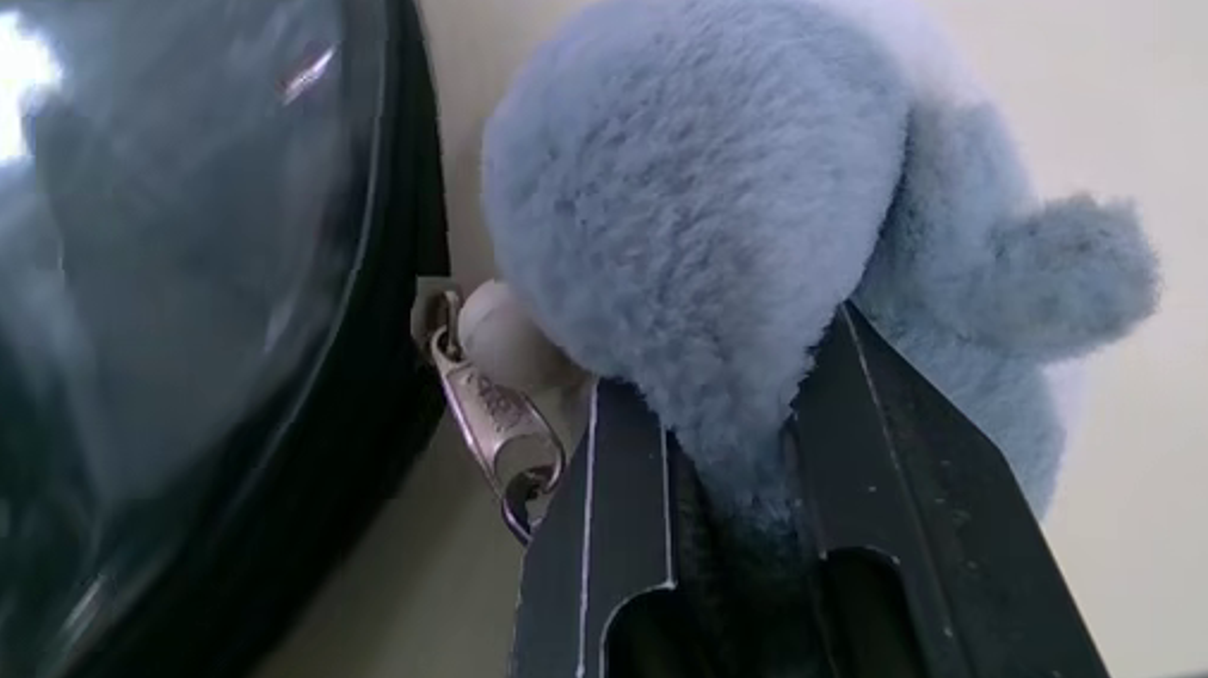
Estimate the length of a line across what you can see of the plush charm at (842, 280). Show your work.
Real span ≈ 6.3 cm
Endpoints: (561, 29), (1056, 472)
Apparent span = sqrt((1056 - 561)^2 + (472 - 29)^2) = 664 px
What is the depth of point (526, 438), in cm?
9.1
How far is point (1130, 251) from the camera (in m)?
0.082
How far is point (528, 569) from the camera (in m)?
0.067
